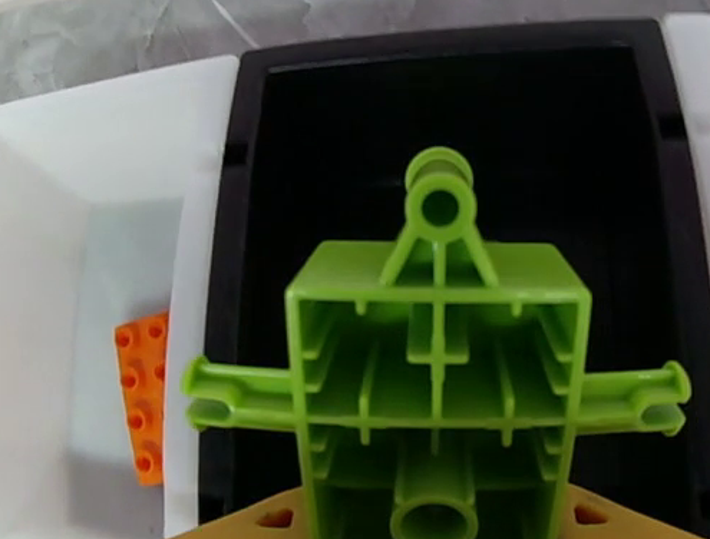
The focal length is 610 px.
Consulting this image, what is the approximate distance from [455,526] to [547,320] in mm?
26

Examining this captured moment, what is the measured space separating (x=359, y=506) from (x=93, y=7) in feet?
1.118

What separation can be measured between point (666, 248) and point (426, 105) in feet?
0.260

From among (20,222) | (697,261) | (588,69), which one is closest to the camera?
(697,261)

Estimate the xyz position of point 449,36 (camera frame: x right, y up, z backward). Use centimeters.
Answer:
(2.4, 6.1, -14.9)

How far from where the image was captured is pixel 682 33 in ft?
0.436

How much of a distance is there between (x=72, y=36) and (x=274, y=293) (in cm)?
25.3

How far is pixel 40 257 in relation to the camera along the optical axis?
0.225 m

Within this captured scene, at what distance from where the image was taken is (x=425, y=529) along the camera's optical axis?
6.5cm

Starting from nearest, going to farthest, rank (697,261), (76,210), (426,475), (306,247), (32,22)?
(426,475)
(697,261)
(306,247)
(76,210)
(32,22)

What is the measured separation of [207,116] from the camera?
0.533 feet

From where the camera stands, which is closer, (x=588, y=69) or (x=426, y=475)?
(x=426, y=475)

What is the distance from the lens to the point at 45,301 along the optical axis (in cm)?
22.6

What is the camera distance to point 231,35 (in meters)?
0.272

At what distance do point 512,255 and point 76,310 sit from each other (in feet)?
0.752

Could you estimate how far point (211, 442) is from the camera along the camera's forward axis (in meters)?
0.135

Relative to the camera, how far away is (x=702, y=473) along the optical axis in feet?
0.347

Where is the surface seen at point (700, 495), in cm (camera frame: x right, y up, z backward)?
(7.1, -5.0, -10.5)

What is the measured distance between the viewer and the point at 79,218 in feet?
0.818

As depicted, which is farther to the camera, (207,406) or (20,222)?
(20,222)

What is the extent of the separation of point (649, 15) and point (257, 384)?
240 mm

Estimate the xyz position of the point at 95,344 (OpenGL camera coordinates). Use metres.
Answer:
(-0.113, -0.034, -0.242)

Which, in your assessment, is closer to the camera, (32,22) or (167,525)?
(167,525)
